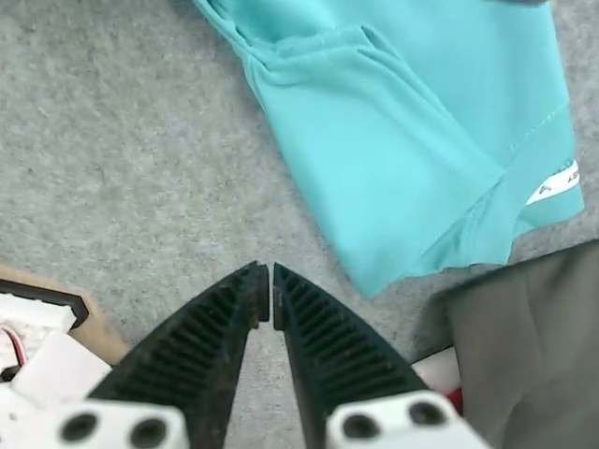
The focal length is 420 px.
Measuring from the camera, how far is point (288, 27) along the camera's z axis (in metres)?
0.19

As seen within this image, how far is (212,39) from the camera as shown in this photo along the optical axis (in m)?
0.19

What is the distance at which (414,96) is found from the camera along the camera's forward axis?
201 millimetres

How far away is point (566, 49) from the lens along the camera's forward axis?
0.676 feet

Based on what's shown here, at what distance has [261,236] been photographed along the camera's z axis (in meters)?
0.23

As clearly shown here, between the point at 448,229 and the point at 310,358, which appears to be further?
the point at 448,229

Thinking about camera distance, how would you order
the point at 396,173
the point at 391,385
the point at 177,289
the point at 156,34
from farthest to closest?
the point at 177,289 → the point at 396,173 → the point at 156,34 → the point at 391,385

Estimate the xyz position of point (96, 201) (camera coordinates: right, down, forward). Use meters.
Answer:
(-0.102, -0.009, 0.221)

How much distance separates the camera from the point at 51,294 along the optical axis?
23.9cm

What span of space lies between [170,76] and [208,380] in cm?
15.5

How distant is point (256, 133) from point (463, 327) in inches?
5.94

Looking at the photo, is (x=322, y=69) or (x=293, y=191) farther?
(x=293, y=191)

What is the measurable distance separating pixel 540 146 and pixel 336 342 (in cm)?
17.7

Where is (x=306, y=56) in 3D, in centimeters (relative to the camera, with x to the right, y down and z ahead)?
(0.5, -7.3, 19.2)

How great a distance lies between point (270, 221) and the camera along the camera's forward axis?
9.09 inches

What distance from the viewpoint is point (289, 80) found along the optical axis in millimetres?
198

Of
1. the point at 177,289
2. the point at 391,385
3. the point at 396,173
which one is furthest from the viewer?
the point at 177,289

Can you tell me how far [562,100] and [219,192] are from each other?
175 mm

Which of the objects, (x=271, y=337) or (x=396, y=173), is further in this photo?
(x=271, y=337)

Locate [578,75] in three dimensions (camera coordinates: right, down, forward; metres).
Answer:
(0.142, -0.072, 0.212)

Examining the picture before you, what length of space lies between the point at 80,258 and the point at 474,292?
216 millimetres

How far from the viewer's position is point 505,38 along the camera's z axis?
199mm
